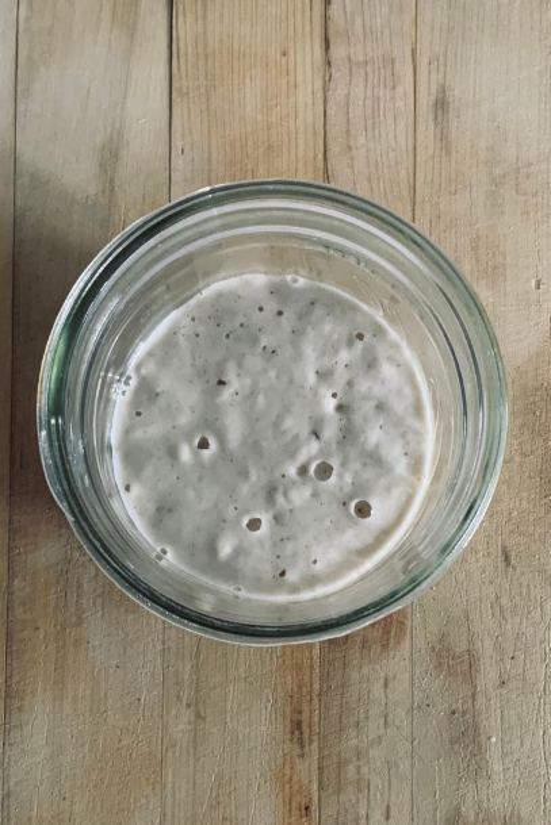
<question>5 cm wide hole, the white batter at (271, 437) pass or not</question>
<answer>nope</answer>
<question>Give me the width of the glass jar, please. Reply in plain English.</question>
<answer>11.6 cm wide.</answer>
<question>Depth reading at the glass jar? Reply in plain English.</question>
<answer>Roughly 35.2 cm from the viewpoint.</answer>
